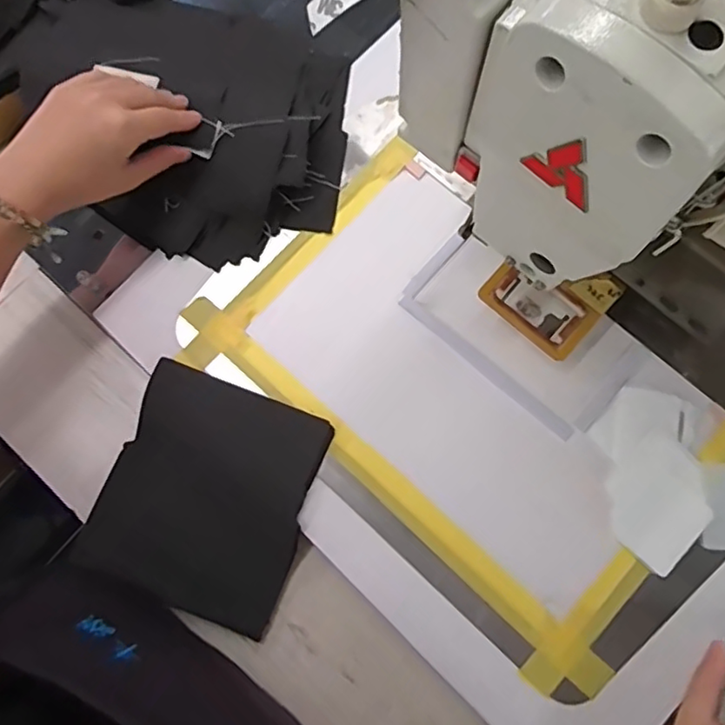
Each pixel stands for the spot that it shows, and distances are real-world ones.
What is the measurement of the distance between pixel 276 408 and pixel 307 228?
0.487 ft

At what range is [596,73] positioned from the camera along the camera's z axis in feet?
0.72

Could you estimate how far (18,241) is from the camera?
389 mm

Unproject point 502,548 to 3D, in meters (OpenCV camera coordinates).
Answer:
(0.101, 0.135, 0.429)

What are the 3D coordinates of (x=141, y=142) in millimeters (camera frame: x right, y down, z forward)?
(-151, -150, 403)

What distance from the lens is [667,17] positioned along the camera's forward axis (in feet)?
0.68

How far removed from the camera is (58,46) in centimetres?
50.3

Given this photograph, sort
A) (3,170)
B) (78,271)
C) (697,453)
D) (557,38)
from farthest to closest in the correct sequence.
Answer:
(78,271) → (697,453) → (3,170) → (557,38)

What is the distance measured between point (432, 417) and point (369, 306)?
0.327 feet

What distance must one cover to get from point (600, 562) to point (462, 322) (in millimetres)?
198

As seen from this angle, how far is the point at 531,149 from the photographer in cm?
26.7

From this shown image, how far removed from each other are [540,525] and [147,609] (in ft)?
0.92

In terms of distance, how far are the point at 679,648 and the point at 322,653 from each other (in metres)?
0.25

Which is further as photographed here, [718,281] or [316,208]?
[316,208]

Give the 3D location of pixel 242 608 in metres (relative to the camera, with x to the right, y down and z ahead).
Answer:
(-0.087, 0.178, 0.425)

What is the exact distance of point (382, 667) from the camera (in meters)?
0.43

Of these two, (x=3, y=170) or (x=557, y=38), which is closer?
(x=557, y=38)

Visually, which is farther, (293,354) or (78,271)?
(78,271)

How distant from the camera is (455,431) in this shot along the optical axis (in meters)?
0.45

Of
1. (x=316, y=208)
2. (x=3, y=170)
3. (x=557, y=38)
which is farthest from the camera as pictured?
(x=316, y=208)

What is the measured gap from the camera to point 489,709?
1.326ft

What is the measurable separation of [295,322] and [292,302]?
0.052 ft

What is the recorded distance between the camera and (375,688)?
42.3 centimetres
